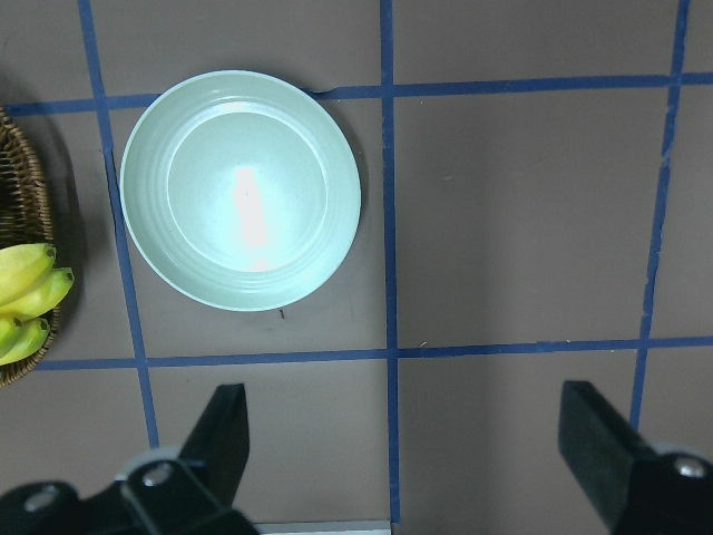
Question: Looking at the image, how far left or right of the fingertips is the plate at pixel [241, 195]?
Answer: 124 millimetres to the left.

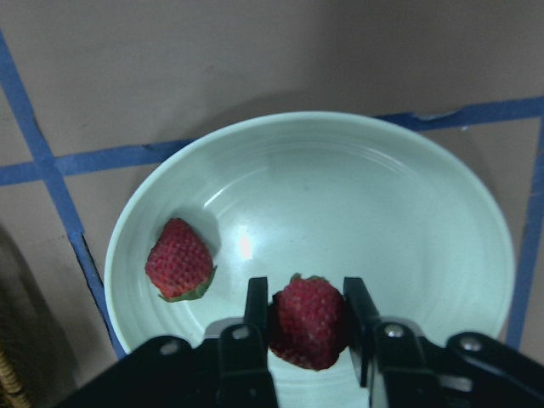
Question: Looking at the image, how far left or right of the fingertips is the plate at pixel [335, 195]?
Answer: 14 millimetres to the right.

